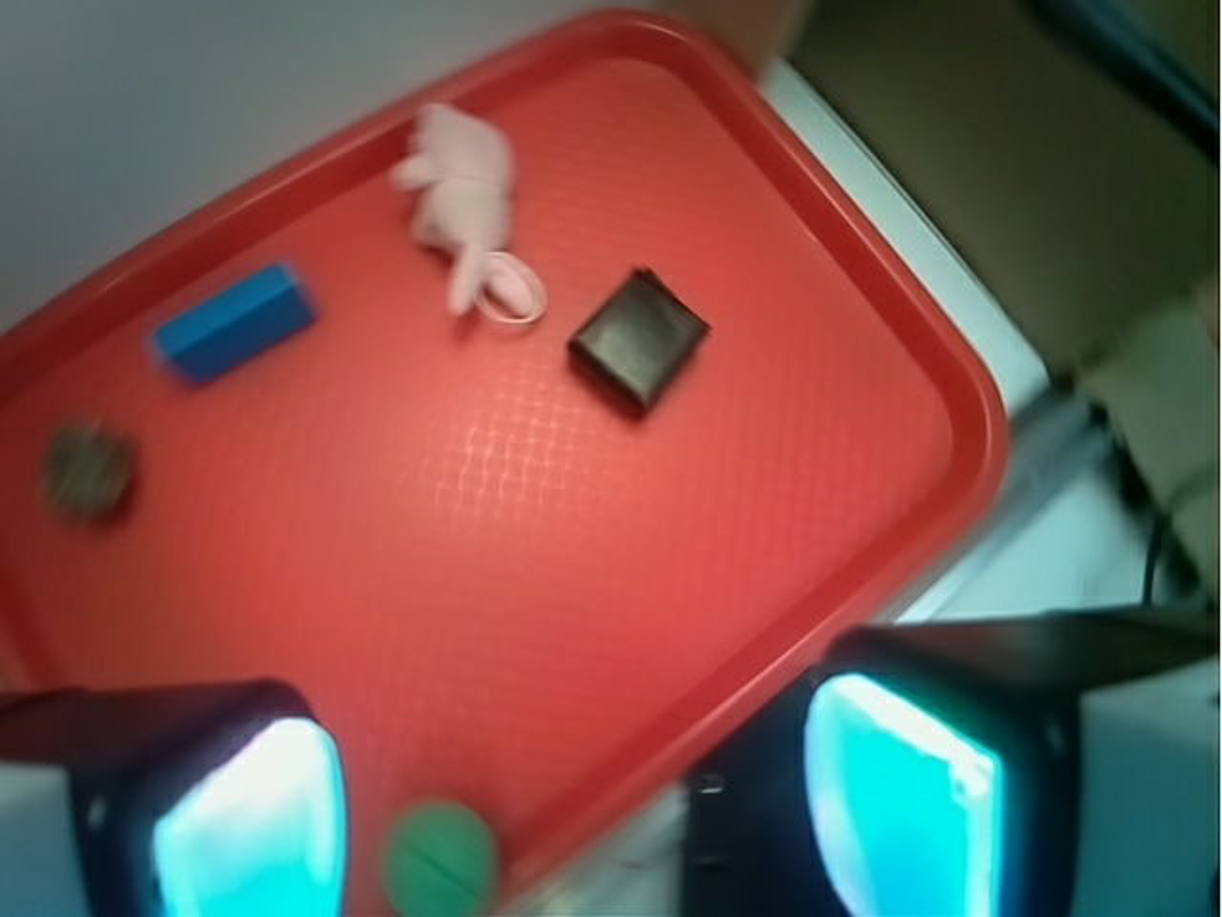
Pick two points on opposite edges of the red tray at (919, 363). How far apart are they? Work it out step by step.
Actual size ≈ 32.9 cm
Edges: (237, 189), (681, 775)
Apparent size = √((681 − 237)² + (775 − 189)²) = 735 px
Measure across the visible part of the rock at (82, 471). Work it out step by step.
Actual size ≈ 3.7 cm
Edges: (45, 459), (128, 487)
Apparent size = √((128 − 45)² + (487 − 459)²) = 88 px
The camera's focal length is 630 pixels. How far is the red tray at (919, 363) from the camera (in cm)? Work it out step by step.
Depth = focal length × actual size / apparent size = 630 × 32.9 / 735 = 28.2 cm
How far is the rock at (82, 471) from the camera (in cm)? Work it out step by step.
Depth = focal length × actual size / apparent size = 630 × 3.7 / 88 = 26.5 cm
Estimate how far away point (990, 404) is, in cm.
29.4
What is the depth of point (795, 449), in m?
0.298
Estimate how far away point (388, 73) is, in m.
0.292
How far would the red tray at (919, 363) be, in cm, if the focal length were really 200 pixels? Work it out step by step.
Depth = focal length × actual size / apparent size = 200 × 32.9 / 735 = 9.0 cm
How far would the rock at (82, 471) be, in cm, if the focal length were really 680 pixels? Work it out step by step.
Depth = focal length × actual size / apparent size = 680 × 3.7 / 88 = 28.6 cm
